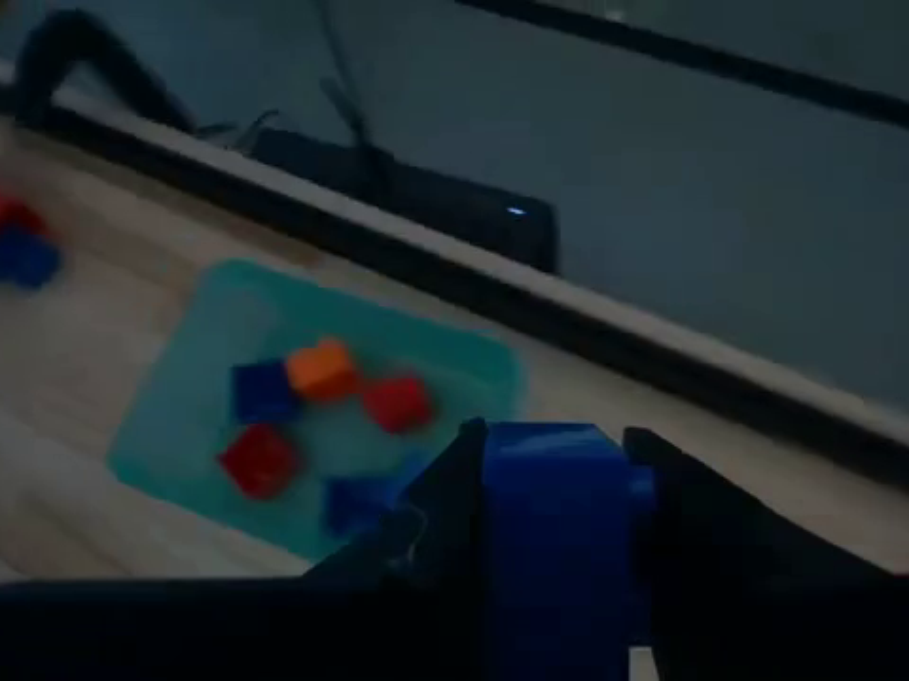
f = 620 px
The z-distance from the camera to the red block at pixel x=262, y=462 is 331mm.
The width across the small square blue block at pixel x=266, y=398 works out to 34mm.
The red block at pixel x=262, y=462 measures 37mm across.
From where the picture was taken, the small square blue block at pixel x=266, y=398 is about 343mm away.
